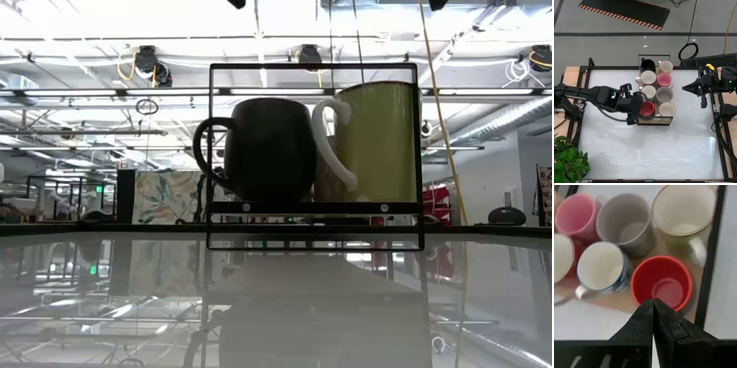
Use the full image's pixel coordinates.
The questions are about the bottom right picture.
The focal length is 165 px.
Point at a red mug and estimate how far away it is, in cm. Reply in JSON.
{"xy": [661, 284], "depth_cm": 29.1}
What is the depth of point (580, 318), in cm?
43.0
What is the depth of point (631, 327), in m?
0.067
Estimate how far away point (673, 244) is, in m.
0.266
